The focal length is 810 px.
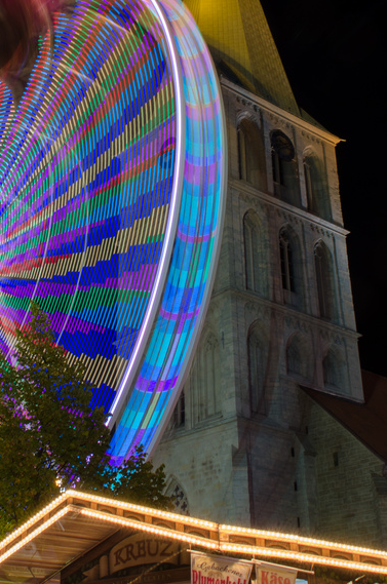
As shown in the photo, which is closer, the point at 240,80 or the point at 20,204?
the point at 20,204

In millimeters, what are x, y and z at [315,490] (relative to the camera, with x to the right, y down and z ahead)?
(4665, 7605, 32340)

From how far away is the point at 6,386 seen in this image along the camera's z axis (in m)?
16.5

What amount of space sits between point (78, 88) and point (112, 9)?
5.68 ft

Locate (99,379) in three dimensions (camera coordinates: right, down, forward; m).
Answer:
(-1.91, 1.75, 16.41)

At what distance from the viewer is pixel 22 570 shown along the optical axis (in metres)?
10.3

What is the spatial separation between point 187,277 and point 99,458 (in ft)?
14.4

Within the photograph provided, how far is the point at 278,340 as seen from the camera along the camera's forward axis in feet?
114

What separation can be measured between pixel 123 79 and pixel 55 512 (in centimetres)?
1015

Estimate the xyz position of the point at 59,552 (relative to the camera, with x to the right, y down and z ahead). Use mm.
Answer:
(-1616, 3113, 9817)

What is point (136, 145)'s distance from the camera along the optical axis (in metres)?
15.9

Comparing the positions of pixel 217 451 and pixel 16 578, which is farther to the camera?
pixel 217 451

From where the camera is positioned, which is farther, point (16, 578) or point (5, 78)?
point (16, 578)

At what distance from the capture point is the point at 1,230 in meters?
16.4

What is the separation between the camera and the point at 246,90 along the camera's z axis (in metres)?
39.0

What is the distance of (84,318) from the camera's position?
16.0m

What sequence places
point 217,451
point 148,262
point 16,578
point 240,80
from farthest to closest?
point 240,80 → point 217,451 → point 148,262 → point 16,578

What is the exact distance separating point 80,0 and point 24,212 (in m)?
4.42

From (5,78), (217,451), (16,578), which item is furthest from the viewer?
(217,451)

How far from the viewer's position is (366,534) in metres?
30.4

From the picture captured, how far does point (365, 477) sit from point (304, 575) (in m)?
22.3

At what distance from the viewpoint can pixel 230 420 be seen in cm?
3094

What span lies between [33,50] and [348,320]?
37098 millimetres
